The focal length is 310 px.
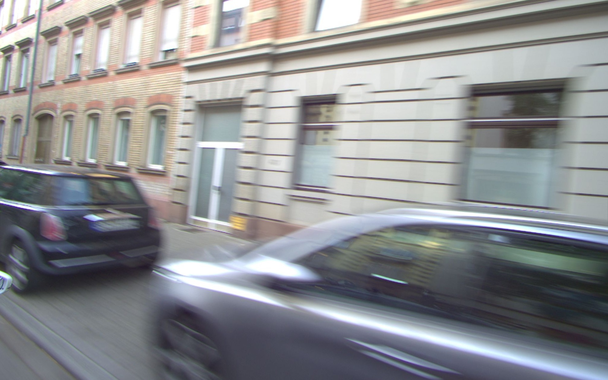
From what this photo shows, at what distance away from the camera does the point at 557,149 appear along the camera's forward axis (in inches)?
209

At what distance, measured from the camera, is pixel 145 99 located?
407 inches

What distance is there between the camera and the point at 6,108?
16.9m

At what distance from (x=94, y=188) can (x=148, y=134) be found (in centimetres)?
621

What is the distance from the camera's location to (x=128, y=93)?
10.9 meters

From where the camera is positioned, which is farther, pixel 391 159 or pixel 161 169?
pixel 161 169

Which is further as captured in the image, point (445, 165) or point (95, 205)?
point (445, 165)

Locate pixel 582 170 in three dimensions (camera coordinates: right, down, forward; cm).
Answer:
(410, -40, 463)

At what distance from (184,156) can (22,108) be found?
518 inches

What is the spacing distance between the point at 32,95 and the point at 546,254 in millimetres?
20516

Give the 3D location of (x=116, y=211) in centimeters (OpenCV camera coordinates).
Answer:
(-240, 16, 395)

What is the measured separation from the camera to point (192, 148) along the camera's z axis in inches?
352

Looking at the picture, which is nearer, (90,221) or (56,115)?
(90,221)

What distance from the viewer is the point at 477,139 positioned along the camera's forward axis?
19.5 ft

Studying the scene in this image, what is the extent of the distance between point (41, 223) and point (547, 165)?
7110 millimetres

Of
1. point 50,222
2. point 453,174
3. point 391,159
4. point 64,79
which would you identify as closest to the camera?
point 50,222

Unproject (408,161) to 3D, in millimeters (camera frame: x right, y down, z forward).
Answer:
(1947, -683, 5933)

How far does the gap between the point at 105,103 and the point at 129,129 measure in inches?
49.3

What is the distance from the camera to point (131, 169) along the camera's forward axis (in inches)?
416

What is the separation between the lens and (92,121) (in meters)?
12.5

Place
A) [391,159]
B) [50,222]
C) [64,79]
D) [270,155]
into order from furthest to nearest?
1. [64,79]
2. [270,155]
3. [391,159]
4. [50,222]

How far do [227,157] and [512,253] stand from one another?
777cm

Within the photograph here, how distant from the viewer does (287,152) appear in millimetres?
7301
